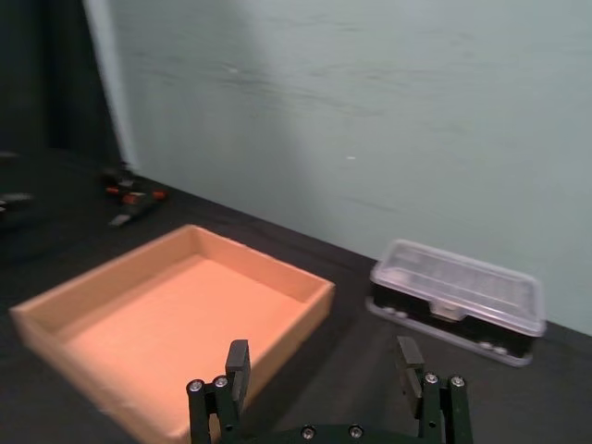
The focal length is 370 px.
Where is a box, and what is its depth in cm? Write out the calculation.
Position in the image: (149, 323)
Endpoints: (92, 399), (231, 241)
Size in pixels = sqrt((231 - 92)**2 + (399 - 241)**2) = 210 px
True size ~ 20.8 cm
Depth = focal length * true size / size in pixels = 370 * 20.8 / 210 = 36.6 cm
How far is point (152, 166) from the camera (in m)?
1.16
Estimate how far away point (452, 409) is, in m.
0.12
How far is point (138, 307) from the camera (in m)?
0.37
